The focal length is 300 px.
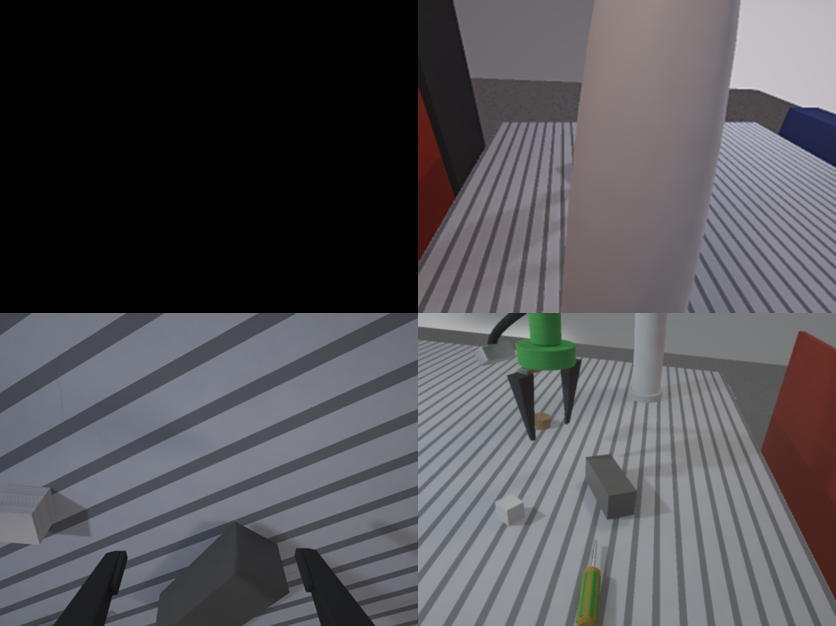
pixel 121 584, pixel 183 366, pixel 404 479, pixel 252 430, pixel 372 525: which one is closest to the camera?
pixel 183 366

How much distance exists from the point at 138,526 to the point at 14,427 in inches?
4.11

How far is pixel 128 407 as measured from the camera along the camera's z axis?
6.86 inches

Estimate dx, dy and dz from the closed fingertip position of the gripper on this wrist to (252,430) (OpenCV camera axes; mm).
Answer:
(25, -60, 53)

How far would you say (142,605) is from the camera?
28.5 centimetres

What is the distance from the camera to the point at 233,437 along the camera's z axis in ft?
0.61

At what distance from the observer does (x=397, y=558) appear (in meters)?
0.25

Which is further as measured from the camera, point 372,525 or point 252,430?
point 372,525

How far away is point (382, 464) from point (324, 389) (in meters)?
0.07

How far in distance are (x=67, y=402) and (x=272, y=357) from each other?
116 mm

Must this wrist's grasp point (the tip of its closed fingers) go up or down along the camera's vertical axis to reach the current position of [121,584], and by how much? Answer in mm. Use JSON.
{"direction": "down", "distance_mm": 66}

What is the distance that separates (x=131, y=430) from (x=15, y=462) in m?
0.08

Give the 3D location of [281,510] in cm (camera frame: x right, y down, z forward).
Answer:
(5.2, 3.0, 21.9)

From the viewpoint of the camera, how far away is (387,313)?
0.485 feet

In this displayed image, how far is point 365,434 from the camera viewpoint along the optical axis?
185mm

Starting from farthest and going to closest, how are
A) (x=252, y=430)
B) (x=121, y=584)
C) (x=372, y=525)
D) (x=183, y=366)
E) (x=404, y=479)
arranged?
(x=121, y=584), (x=372, y=525), (x=404, y=479), (x=252, y=430), (x=183, y=366)

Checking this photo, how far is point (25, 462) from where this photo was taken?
0.20m

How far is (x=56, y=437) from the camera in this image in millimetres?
184

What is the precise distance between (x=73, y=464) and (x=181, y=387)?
8.9 cm

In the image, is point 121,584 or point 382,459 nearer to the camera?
point 382,459

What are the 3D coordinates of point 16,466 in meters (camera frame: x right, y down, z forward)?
(-0.125, -0.002, 0.196)

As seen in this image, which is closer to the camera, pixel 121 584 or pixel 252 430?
pixel 252 430

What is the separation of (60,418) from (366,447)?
0.19 m

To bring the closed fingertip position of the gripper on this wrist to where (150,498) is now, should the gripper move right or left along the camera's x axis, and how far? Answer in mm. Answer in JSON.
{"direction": "left", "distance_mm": 42}

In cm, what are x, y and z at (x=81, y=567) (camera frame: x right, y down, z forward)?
(-10.7, 8.2, 25.3)

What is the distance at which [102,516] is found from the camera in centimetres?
22.1

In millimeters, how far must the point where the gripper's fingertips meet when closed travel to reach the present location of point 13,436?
143
